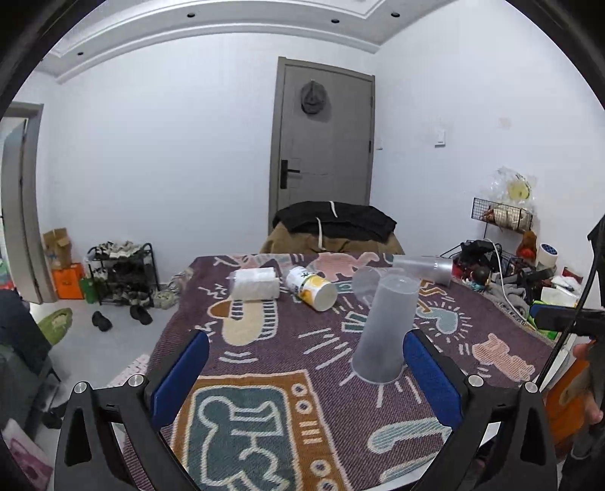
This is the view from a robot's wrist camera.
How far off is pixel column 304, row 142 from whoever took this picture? 170 centimetres
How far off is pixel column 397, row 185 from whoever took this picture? 158 centimetres
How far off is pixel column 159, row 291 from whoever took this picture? 175 centimetres
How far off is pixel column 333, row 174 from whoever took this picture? 186 centimetres
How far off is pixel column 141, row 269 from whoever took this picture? 155 centimetres
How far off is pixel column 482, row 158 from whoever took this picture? 81 centimetres
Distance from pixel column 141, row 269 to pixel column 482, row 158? 239 centimetres
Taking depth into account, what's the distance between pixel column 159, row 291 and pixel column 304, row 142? 177 centimetres
